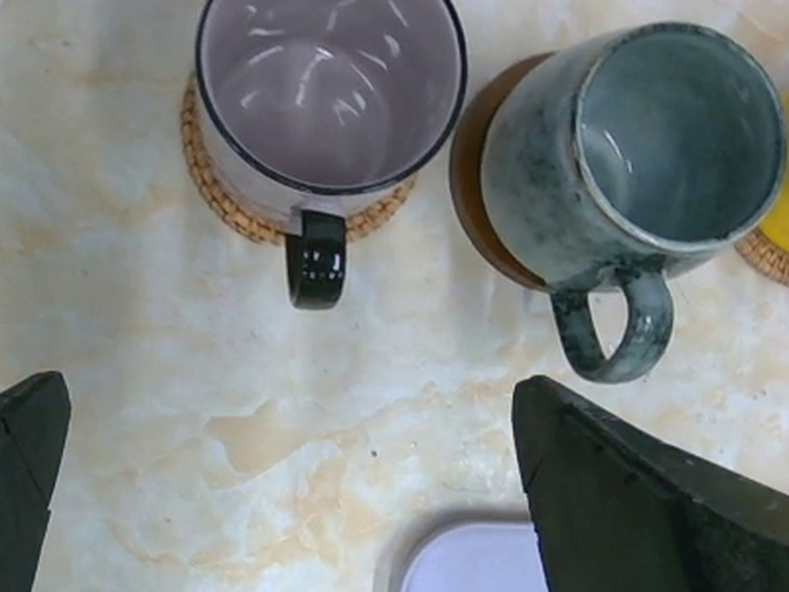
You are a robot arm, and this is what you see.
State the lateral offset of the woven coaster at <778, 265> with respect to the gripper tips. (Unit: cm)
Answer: Roughly 22.6 cm right for the woven coaster at <778, 265>.
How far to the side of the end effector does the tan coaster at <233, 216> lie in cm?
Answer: From here, 2.5 cm left.
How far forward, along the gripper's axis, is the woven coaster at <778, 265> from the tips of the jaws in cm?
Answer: 16.0 cm along the approach axis.
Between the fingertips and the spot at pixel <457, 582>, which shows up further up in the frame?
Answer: In the frame, the fingertips appear further up.
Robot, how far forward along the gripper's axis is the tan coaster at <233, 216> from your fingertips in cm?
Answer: Roughly 15.4 cm.
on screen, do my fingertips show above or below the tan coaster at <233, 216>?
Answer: The fingertips appear below the tan coaster at <233, 216> in the frame.
